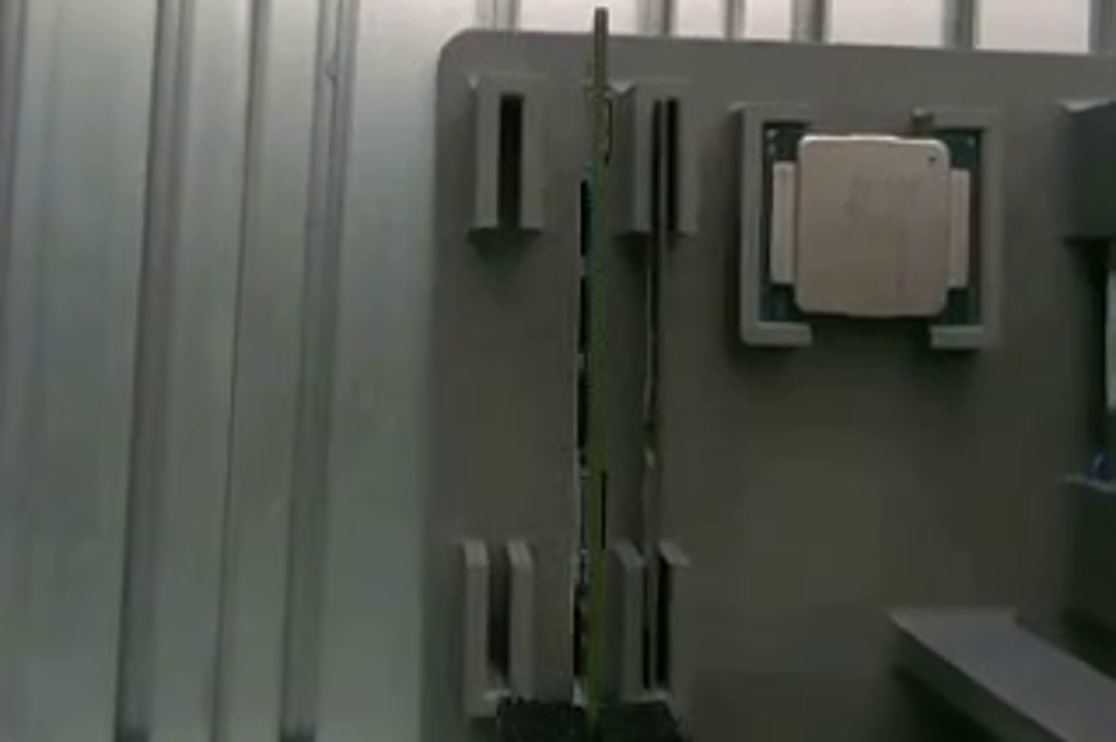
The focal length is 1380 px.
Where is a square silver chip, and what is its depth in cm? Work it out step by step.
Position in the image: (869, 229)
Opposite edges: (872, 134), (872, 316)
Size in pixels = 316 − 134 = 182 px
True size ≈ 4.3 cm
Depth = focal length × true size ÷ size in pixels = 1380 × 4.3 ÷ 182 = 32.6 cm
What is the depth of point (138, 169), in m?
0.337
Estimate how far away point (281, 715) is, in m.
0.334
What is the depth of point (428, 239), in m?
0.338
